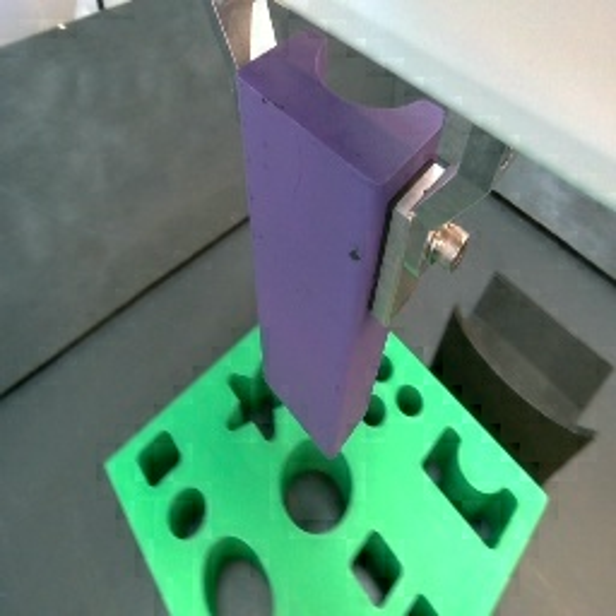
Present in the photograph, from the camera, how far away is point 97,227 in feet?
1.231

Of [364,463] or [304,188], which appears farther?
[364,463]

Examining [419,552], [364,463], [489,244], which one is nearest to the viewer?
[419,552]

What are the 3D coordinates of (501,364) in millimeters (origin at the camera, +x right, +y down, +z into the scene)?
(195, 39, 363)

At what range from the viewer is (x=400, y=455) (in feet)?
0.897

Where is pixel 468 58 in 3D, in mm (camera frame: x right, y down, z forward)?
(29, -32, 64)

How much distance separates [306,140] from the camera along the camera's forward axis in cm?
11.1

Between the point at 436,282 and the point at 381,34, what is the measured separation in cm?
37.6

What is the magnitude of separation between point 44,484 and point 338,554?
0.801 feet

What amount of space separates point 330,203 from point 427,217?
28 mm

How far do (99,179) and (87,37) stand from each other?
0.335ft

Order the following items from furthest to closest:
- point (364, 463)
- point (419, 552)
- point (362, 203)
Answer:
1. point (364, 463)
2. point (419, 552)
3. point (362, 203)

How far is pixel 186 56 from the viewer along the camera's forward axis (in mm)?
412

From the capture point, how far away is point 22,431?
0.328 meters

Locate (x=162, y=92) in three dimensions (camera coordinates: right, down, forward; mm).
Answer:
(-148, -176, 402)

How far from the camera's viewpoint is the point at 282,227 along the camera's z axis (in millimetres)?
141

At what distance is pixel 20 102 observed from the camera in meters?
0.340

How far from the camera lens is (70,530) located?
0.953ft

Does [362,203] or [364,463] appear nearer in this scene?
[362,203]

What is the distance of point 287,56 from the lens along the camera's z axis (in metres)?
0.127

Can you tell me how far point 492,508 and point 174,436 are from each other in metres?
0.239

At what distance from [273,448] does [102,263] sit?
0.236 metres
